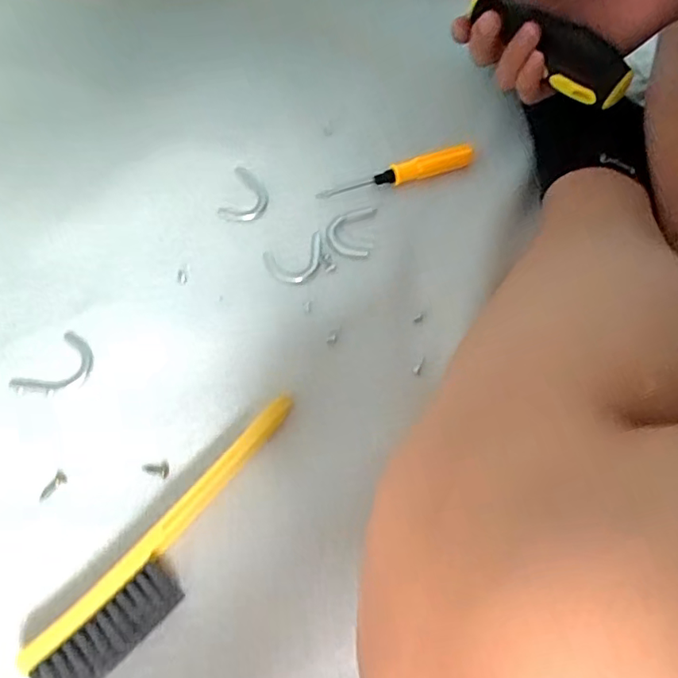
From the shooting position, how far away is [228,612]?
0.847ft

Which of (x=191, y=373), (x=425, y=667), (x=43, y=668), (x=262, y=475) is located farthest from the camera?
(x=191, y=373)

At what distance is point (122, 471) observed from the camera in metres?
0.293

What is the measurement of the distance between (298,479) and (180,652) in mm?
96

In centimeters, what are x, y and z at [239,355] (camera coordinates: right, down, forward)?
(-6.2, 1.0, 33.1)

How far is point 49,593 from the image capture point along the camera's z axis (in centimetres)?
25.9

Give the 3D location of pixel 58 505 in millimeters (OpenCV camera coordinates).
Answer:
(-149, 88, 284)

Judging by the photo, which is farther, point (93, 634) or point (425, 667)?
point (93, 634)

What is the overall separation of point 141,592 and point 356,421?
13.8 centimetres

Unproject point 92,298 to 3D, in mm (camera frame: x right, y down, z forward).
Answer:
(-161, -27, 349)

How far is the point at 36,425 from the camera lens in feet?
0.996

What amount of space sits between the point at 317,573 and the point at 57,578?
5.04 inches

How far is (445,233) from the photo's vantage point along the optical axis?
1.253 feet

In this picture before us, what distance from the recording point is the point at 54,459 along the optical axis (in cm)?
29.5

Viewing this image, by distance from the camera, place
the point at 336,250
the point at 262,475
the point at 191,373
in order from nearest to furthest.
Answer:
the point at 262,475 → the point at 191,373 → the point at 336,250

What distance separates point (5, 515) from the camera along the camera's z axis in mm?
281

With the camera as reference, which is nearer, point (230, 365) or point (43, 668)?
point (43, 668)

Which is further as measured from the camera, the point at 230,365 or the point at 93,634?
the point at 230,365

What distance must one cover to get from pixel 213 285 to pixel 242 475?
131 millimetres

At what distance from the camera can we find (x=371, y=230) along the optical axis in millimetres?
382

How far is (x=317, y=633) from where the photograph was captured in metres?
0.254

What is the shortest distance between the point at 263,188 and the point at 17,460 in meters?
0.243

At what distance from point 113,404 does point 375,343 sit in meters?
0.161
